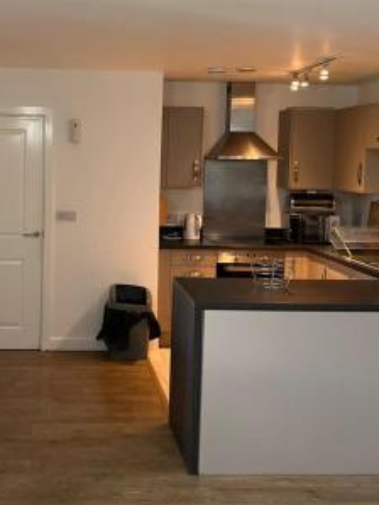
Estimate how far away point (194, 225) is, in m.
5.398
